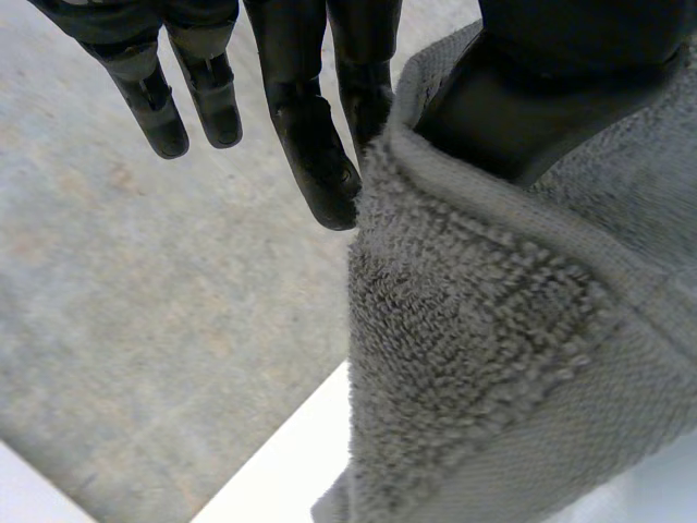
Is the surface at column 98, row 328 less than 40 centimetres out from the lens? Answer in JSON.

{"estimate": false}

Let me check the distance from the surface at column 169, row 279 to the surface at column 258, row 163. Measure in centimetres. Answer in JSON.

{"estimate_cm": 20.9}

What's the as-the-crow-flies distance from the surface at column 257, row 251 to the surface at column 246, row 108? Measure in centimetres. Answer in JSON.

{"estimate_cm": 21.3}

So how far away from us is the surface at column 244, row 44 in this picture? Measure in centimetres. Answer in JSON.

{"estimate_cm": 63.6}

Tell me how far into the scene the surface at column 246, row 108 sits, measured from the camera. Measure in centimetres. Answer in JSON.

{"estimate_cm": 63.2}

Estimate the camera's range to the surface at column 169, row 279. Measure in centimetres. Answer in JSON.

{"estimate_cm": 58.7}

If you stretched a string from the surface at column 244, row 44 straight to the surface at column 22, row 299, how long would it be? Measure in centimetres. Answer in JSON.

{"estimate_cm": 46.3}

